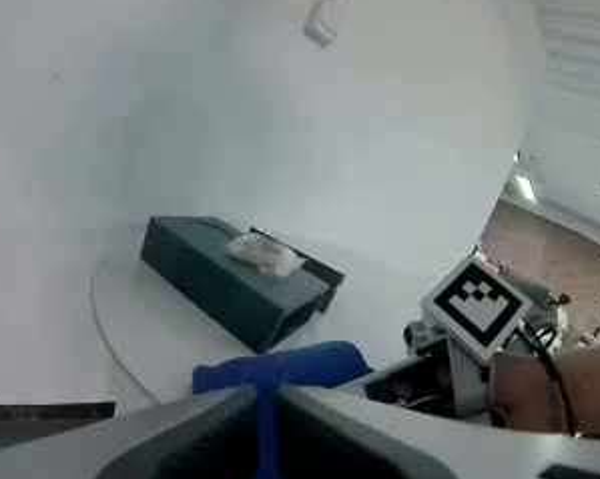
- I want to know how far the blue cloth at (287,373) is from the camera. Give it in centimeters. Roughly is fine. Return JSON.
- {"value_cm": 24}
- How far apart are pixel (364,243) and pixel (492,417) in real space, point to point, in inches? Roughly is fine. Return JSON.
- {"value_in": 40}
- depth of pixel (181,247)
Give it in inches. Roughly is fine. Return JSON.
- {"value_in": 15}
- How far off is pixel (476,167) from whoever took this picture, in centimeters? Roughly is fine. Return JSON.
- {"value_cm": 159}
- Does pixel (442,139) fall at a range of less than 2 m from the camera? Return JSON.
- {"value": true}
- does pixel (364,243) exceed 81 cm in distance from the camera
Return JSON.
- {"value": true}
